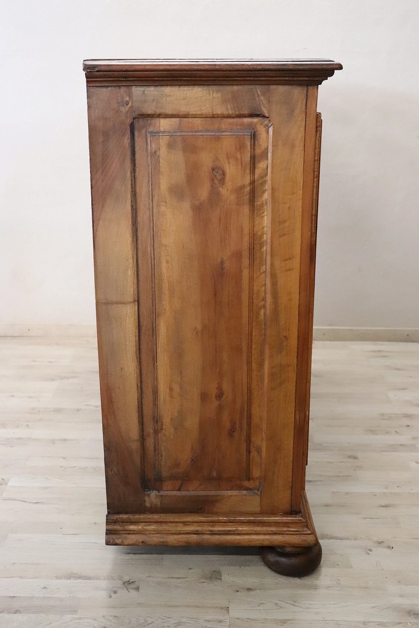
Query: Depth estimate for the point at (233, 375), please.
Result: 1.98 metres
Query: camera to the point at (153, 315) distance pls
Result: 1.94 metres
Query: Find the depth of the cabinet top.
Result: 1.77 metres
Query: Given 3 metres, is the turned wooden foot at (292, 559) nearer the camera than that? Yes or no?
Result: yes
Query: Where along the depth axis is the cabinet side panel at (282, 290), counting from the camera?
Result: 1.91 metres
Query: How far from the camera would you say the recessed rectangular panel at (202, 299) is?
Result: 1.92 metres
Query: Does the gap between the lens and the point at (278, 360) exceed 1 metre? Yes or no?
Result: yes
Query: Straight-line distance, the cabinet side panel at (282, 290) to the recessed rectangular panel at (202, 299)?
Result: 0.16 metres
